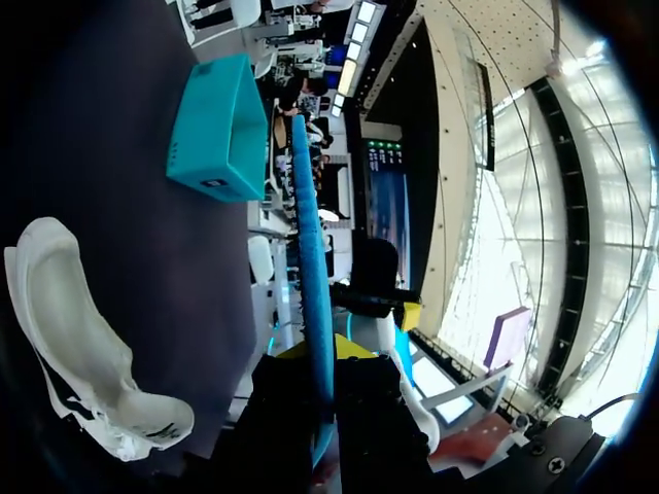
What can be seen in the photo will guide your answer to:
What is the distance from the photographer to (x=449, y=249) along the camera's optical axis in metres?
5.326

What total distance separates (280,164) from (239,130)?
5.183 feet

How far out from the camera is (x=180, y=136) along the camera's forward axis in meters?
0.308

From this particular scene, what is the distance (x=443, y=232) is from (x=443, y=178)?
4.938ft

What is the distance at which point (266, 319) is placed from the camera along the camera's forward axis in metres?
4.666

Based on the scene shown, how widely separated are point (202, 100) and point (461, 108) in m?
6.779

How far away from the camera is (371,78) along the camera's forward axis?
5.766 m

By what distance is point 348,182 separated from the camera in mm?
7364

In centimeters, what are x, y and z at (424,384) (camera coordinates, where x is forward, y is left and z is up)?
(280.8, -157.4, -214.6)

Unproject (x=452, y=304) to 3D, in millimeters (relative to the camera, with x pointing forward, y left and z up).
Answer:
(5268, -3494, -1455)

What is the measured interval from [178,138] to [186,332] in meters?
0.405

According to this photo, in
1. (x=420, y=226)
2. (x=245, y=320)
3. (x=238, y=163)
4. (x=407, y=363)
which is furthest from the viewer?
(x=420, y=226)

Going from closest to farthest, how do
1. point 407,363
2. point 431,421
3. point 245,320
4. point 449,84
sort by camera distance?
point 431,421 < point 245,320 < point 407,363 < point 449,84

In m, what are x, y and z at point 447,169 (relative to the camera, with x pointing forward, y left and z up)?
(4.916, -3.213, 2.224)

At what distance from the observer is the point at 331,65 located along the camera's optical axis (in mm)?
4915

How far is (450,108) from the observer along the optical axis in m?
4.351

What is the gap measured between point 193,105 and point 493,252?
591.7 cm

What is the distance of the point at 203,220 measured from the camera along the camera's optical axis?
19.82 inches

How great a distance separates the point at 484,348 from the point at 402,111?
7.595 m

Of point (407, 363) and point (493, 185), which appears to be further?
point (493, 185)

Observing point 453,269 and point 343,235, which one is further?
point 343,235

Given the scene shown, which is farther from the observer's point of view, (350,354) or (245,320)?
(245,320)

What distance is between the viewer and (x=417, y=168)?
20.409ft
